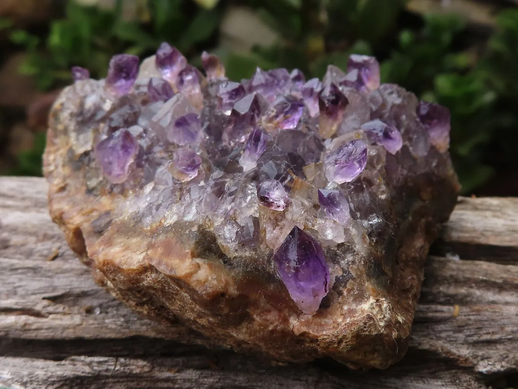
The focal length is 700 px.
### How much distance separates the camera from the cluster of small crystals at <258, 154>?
18.5 centimeters

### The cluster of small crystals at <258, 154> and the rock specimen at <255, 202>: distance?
1.4 centimeters

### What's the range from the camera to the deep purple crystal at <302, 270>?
16.8 centimeters

